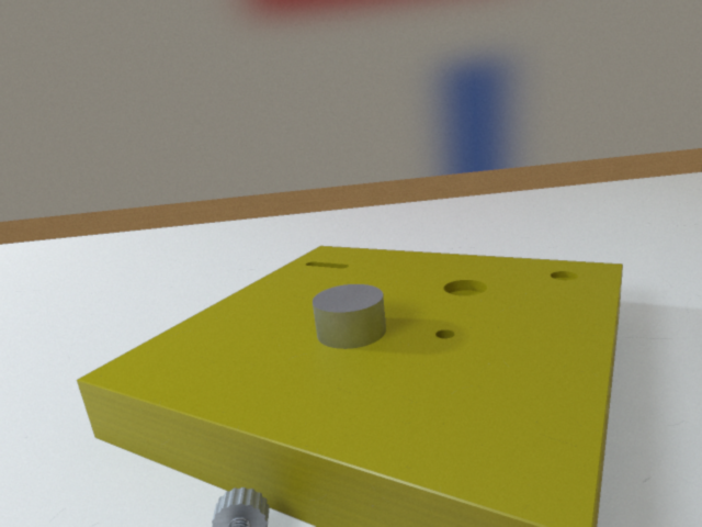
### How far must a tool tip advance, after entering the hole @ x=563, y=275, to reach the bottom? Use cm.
0.4 centimetres

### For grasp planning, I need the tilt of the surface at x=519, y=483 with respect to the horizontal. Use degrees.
0 deg

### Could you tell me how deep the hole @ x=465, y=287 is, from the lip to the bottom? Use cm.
0.7 centimetres

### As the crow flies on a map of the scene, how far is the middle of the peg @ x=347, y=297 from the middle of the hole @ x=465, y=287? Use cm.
8.0 centimetres

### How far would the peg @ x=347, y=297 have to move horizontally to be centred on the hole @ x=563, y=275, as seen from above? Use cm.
13.4 centimetres

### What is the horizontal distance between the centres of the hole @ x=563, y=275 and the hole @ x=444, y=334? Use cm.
10.0 centimetres

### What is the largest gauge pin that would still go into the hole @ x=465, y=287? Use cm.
2.5 centimetres

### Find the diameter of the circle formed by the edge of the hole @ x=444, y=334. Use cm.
0.9 centimetres

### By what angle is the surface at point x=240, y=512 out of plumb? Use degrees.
2 deg

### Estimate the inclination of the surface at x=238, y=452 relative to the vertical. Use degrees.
0 deg

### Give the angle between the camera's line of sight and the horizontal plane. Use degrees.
18 deg

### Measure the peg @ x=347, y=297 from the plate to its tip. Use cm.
1.9 centimetres

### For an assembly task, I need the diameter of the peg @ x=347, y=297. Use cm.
3.5 centimetres

